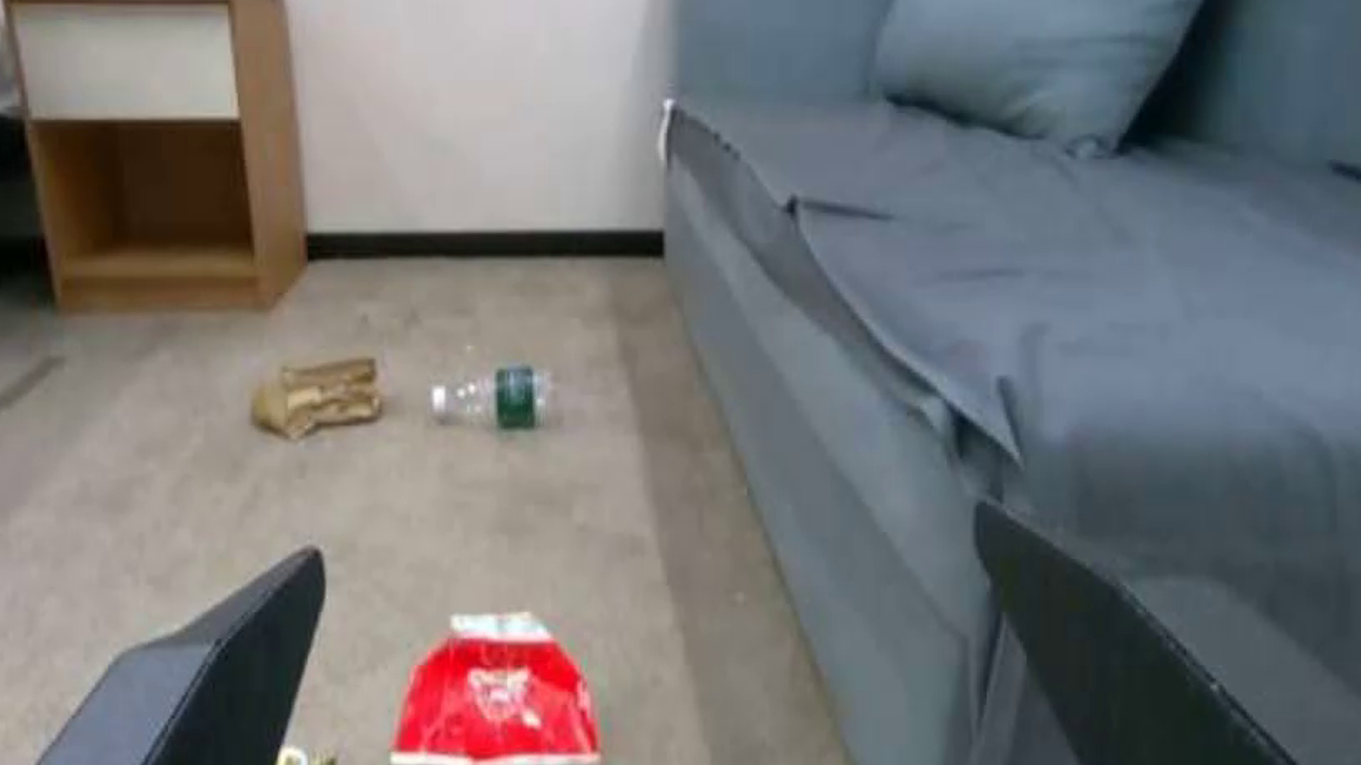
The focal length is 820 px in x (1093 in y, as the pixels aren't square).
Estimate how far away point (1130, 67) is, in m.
1.032
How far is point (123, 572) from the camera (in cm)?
88.7
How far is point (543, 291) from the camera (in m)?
1.709
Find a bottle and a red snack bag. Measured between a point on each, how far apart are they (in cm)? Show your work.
Bottle: at (518, 396), depth ≈ 116.4 cm
Red snack bag: at (496, 704), depth ≈ 67.3 cm
Offset in the image plane ≈ 21.7 cm
Depth offset = 116.4 - 67.3 = 49.1 cm
Distance = √(offset in the image plane² + depth offset²) = √(21.7² + 49.1²) = 53.7 cm
